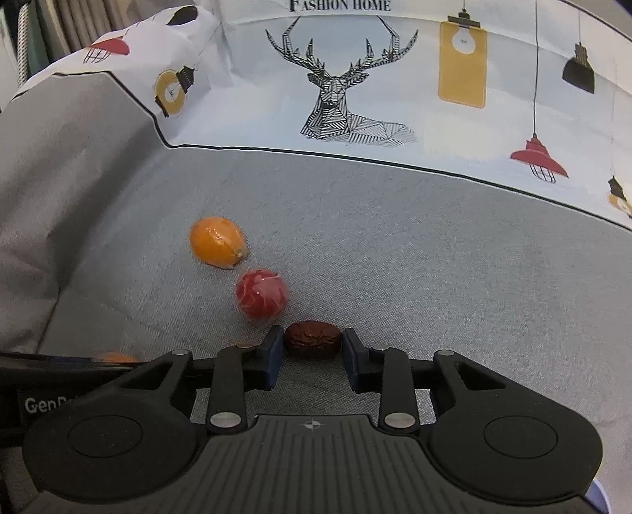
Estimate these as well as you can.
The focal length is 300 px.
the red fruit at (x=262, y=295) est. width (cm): 3
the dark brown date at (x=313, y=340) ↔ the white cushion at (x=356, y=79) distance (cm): 31
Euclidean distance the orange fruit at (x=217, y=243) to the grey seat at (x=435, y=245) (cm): 15
